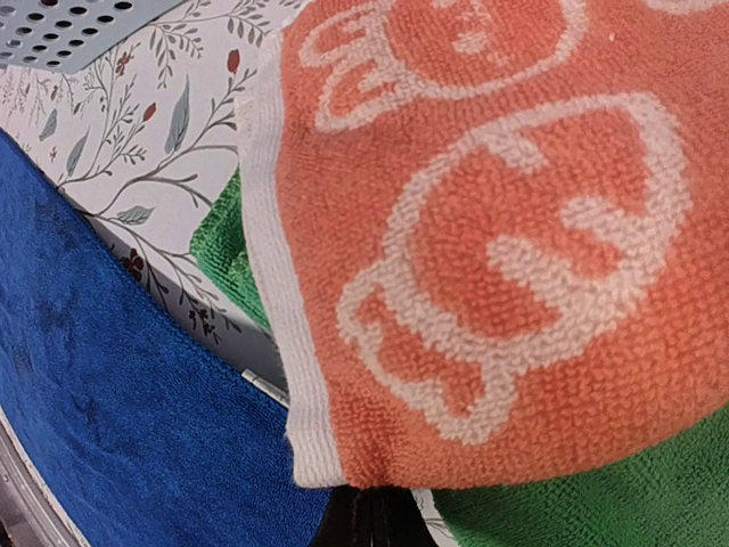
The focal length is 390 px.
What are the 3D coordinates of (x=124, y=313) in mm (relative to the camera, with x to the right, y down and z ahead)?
(-110, 19, 153)

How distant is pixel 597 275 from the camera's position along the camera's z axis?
40 millimetres

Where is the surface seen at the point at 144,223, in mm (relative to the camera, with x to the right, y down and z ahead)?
(-94, -20, 146)

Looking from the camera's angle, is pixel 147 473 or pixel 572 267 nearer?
pixel 572 267

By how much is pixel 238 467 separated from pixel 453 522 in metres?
0.095

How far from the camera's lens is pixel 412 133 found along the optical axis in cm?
6.6

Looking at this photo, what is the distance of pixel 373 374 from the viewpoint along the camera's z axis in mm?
60

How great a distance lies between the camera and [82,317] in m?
0.171

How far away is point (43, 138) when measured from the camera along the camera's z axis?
0.190 meters

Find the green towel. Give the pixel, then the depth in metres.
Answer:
(592, 501), 0.056 metres

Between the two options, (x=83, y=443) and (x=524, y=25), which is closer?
(x=524, y=25)

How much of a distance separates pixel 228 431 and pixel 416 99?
0.420 ft

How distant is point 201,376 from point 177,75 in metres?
0.123

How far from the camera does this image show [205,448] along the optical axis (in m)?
0.138

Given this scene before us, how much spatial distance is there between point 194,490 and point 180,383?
2.15 inches

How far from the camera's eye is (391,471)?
61mm

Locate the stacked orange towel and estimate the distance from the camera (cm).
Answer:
(490,228), 4.9 cm

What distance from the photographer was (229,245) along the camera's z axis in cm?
10.9

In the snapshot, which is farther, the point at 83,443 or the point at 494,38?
the point at 83,443
